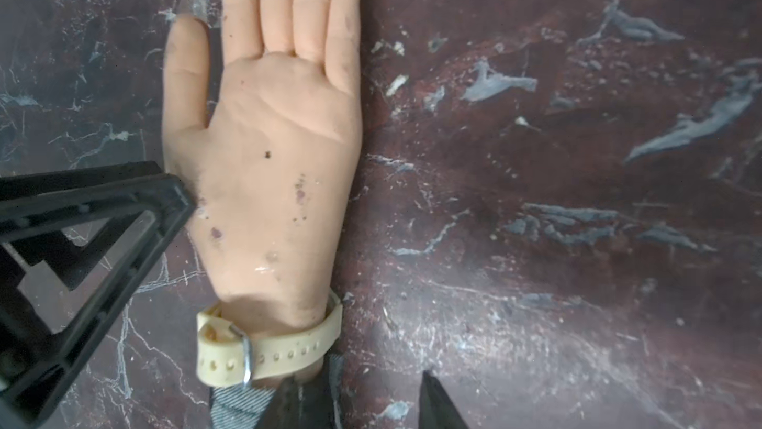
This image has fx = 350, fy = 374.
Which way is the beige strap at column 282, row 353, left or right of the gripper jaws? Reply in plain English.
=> To line up with the beige strap at column 282, row 353, the gripper must shift left.
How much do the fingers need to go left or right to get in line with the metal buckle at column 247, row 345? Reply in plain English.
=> Seen from the wrist camera, the metal buckle at column 247, row 345 is offset from the fingertips by 4.0 cm left.
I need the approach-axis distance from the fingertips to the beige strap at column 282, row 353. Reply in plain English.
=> Along where the gripper points, the separation between its tips and the beige strap at column 282, row 353 is 3.3 cm.
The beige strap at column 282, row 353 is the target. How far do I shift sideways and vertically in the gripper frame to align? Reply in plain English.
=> The sideways and vertical offset from the gripper's axis to the beige strap at column 282, row 353 is 2.9 cm left and 2.4 cm down.
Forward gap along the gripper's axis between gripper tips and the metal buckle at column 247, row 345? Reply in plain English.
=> Moving straight along its axis, the tool tip reaches the level of the metal buckle at column 247, row 345 after 2.8 cm.
